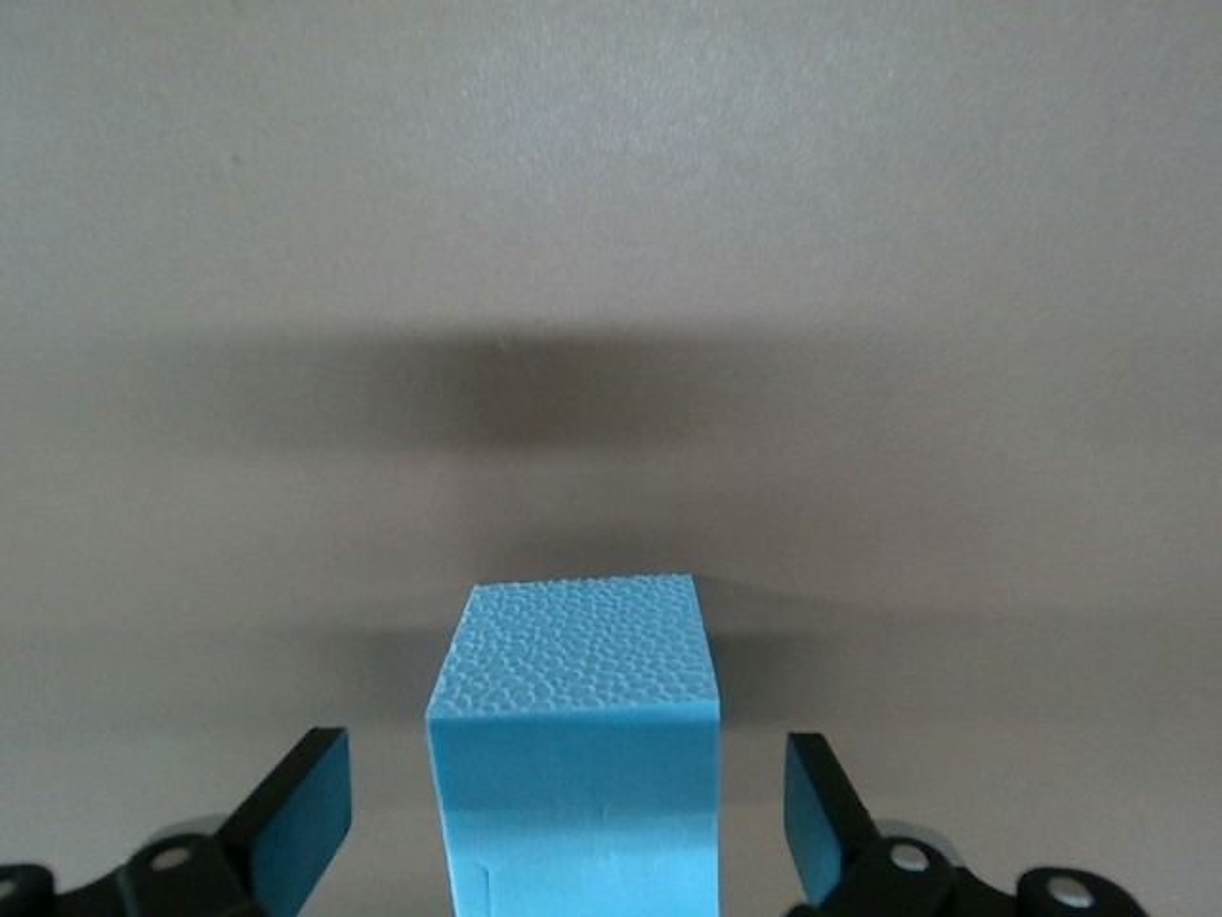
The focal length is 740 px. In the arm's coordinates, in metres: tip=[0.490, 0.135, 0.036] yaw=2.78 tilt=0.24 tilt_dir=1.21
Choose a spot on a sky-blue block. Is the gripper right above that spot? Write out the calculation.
Sky-blue block: at (575, 707)
Spot straight below the gripper: (570, 746)
Offset right in the picture: about 0.002 m
Offset up in the picture: about 0.020 m
Picture right, in the arm's axes = (cos(yaw), sin(yaw)) = (cos(2.78), sin(2.78)) = (-0.935, 0.354)
Picture up, in the arm's axes = (-sin(yaw), cos(yaw)) = (-0.354, -0.935)
Move = offset right * picture right + offset up * picture up = 0.002 * (-0.935, 0.354) + 0.020 * (-0.354, -0.935) = (-0.009, -0.018) m
Goal = tip + move = (0.490, 0.135) + (-0.009, -0.018) = (0.481, 0.117) m
Length of the move = sqrt((-0.009)^2 + (-0.018)^2) = 0.02012 m
Lined up (within 0.02 m)? 0.02012 >= 0.02, so no
